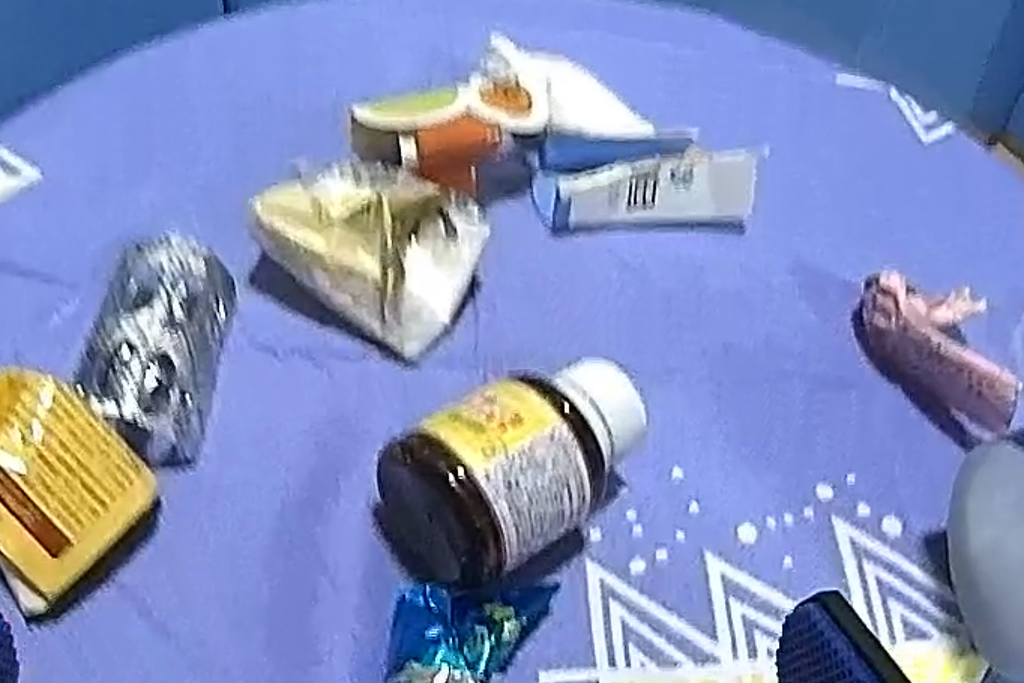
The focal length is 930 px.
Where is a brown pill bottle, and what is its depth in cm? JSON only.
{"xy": [502, 464], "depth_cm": 21.7}
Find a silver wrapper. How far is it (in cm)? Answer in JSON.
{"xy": [158, 346], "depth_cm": 26.6}
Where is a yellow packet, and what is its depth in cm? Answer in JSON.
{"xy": [51, 482], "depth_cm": 22.6}
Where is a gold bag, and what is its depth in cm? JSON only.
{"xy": [371, 257], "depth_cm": 28.8}
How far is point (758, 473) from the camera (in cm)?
26.8
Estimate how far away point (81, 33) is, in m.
0.467
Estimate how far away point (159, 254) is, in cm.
28.9
